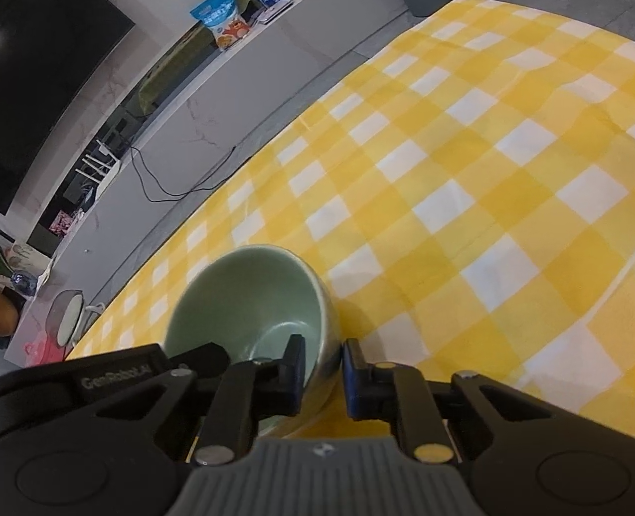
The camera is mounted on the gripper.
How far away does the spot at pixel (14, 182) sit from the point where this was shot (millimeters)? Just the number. 1308
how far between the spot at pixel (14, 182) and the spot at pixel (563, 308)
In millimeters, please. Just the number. 1973
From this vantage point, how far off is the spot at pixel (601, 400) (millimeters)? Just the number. 99
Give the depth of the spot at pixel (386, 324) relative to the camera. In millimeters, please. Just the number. 177
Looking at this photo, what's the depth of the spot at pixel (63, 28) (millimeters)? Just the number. 1000
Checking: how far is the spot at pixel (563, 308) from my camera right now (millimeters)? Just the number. 126
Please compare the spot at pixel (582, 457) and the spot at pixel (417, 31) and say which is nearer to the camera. spot at pixel (582, 457)
